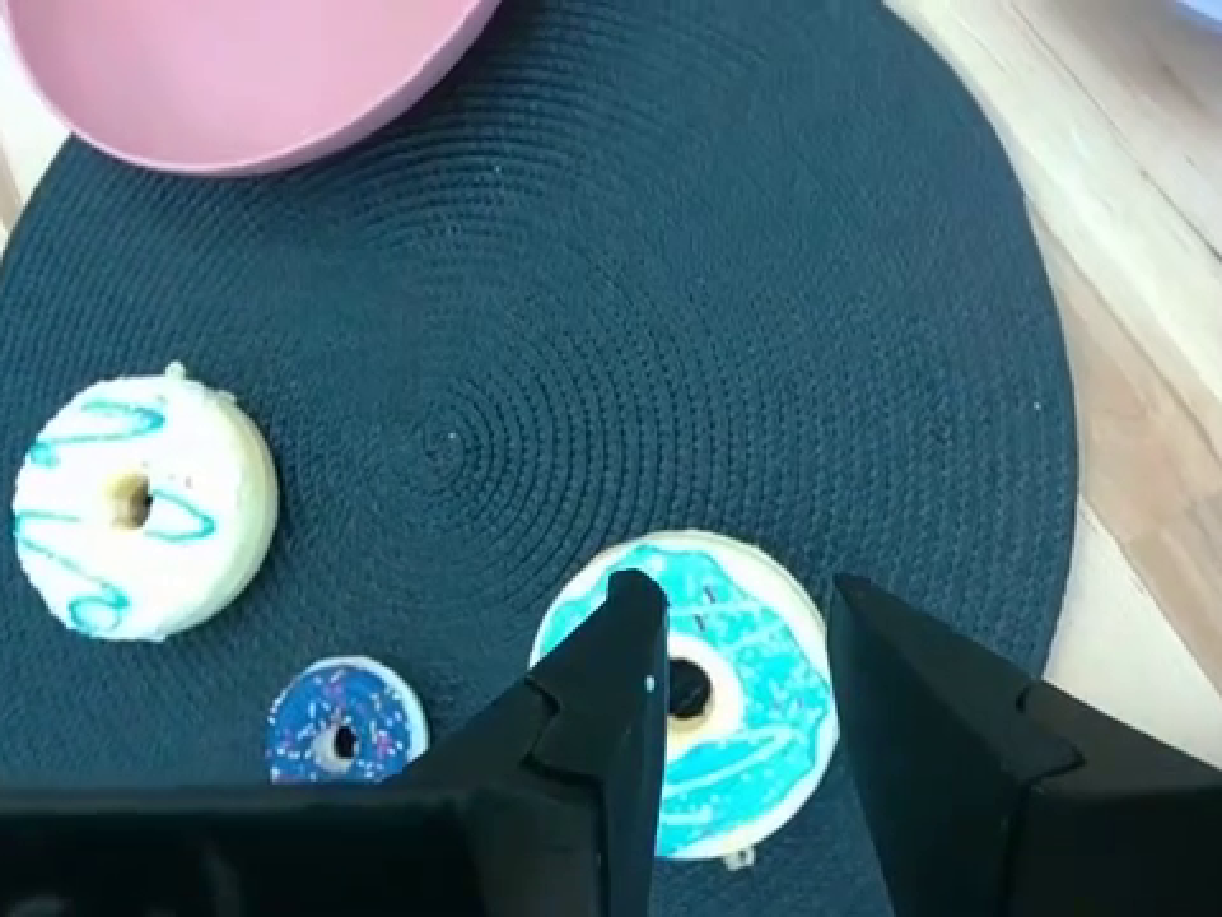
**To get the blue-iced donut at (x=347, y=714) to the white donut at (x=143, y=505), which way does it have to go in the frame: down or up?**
up

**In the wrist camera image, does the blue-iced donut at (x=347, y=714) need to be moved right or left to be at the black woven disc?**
right

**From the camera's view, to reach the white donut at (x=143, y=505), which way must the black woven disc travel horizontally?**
left

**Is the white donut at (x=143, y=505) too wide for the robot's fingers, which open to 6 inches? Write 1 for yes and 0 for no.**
0

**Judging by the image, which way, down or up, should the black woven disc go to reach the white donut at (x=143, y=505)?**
down

